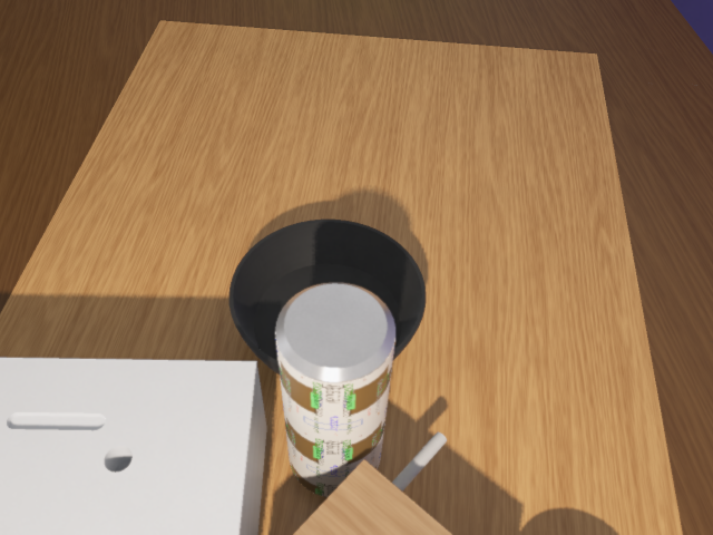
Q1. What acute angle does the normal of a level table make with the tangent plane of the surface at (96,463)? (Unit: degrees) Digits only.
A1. 90

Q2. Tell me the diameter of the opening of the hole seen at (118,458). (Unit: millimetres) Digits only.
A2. 13

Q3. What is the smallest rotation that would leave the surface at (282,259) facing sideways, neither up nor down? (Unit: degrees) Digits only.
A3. 19

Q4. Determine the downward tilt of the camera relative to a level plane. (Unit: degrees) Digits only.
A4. 50

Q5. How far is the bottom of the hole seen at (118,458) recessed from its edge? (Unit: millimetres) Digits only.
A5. 17

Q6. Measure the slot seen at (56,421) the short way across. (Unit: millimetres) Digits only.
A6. 9

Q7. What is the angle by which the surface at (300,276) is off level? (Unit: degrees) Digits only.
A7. 0

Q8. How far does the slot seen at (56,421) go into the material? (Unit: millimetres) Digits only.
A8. 3

